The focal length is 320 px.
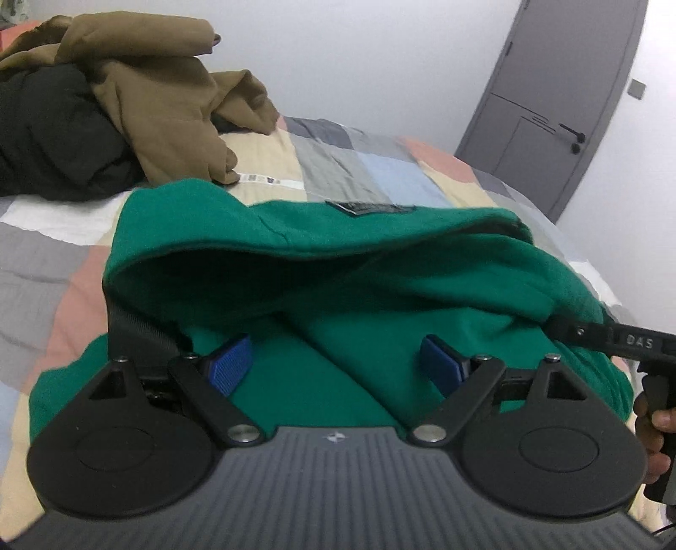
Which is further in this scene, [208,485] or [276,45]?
[276,45]

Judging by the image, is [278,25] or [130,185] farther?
[278,25]

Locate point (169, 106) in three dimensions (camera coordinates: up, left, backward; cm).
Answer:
(22.2, 23.4, -34.5)

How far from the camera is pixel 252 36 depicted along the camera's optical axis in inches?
49.25

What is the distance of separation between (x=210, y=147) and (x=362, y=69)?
1.516 metres

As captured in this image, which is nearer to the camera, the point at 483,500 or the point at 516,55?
the point at 483,500

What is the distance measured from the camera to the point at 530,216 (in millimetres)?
840

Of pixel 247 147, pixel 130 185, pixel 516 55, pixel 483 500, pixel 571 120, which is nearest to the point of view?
pixel 483 500

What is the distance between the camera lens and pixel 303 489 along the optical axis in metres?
0.045

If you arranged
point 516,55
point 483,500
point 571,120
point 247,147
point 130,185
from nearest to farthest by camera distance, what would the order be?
point 483,500 < point 130,185 < point 247,147 < point 571,120 < point 516,55

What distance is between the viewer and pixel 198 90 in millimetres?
395

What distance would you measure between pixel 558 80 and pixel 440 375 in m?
1.887

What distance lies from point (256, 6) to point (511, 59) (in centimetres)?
153.9

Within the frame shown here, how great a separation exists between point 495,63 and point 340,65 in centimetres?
105.6

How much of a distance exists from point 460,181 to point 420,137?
1290 millimetres

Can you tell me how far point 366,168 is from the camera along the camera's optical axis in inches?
24.88

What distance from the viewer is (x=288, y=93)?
59.85 inches

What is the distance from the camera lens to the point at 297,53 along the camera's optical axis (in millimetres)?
1378

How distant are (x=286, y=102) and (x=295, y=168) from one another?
1279mm

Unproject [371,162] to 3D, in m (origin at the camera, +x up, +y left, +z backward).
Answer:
(0.235, -0.065, -0.665)

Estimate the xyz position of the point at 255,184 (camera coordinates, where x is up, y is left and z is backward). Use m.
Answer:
(0.128, 0.127, -0.449)

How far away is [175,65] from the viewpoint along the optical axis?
356 millimetres

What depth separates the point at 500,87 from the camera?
5.208ft
